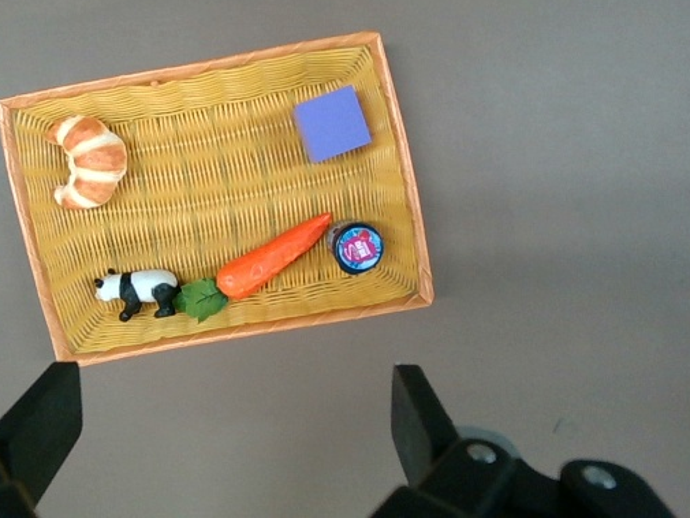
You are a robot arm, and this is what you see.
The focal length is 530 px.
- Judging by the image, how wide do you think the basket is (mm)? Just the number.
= 278
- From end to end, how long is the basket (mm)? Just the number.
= 396
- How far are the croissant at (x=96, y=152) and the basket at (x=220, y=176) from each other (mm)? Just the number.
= 134
